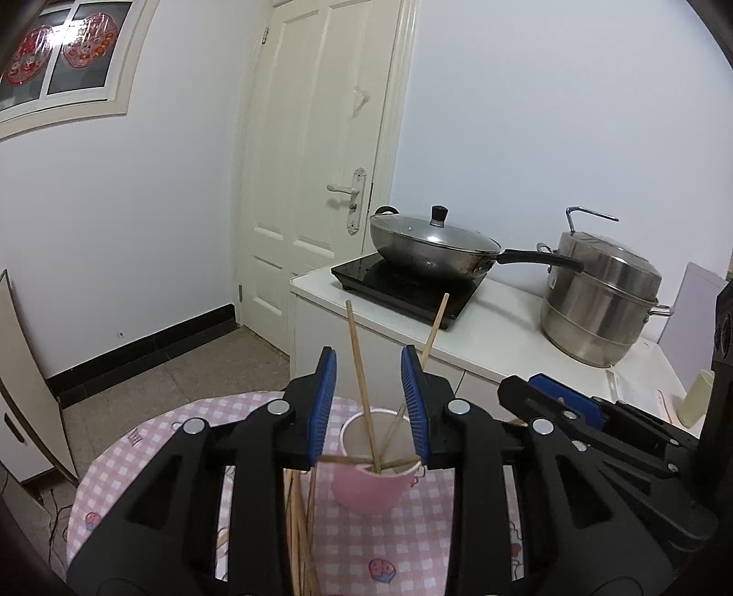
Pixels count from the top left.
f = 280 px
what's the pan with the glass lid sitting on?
it's on a flat black cooktop on the counter.
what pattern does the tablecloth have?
pinkish and white checks
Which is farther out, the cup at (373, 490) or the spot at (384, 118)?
I think the spot at (384, 118).
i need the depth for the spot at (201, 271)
I'd say 144.6 cm.
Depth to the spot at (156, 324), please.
126.1 cm.
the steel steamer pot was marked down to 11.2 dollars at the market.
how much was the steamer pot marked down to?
11.2 dollars
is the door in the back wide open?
no, the door is shut.
